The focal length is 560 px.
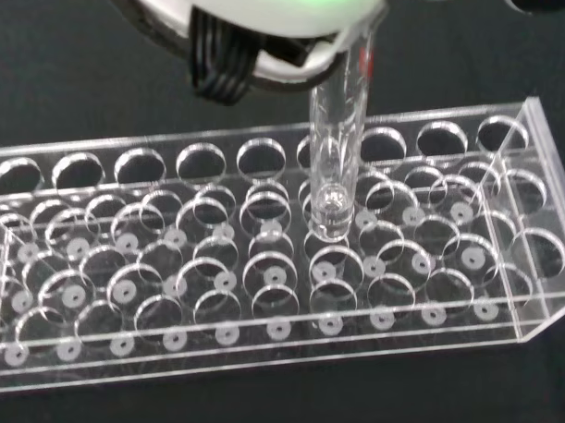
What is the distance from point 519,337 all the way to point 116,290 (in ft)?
0.595

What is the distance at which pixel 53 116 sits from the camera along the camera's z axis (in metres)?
0.324

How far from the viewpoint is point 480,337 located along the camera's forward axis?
0.259 meters

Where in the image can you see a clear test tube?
(336,145)

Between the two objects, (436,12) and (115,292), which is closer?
(115,292)

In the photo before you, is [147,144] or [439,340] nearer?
[147,144]

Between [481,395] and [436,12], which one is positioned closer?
[481,395]

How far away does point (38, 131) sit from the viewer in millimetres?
319

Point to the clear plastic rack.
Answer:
[266,292]

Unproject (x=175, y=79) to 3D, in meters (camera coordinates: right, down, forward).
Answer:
(-0.063, -0.078, 0.333)

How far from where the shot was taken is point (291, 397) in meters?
0.251

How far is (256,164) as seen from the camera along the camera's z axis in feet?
0.773

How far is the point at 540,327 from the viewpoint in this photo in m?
0.239

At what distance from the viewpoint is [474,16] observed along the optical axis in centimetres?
34.8

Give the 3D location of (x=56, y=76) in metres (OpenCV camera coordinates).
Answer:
(-0.133, -0.080, 0.337)

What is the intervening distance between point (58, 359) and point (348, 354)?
0.130m

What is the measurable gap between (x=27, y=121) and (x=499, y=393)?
0.282 m

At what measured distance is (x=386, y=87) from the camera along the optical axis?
1.070 ft

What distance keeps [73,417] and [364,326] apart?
0.443 feet
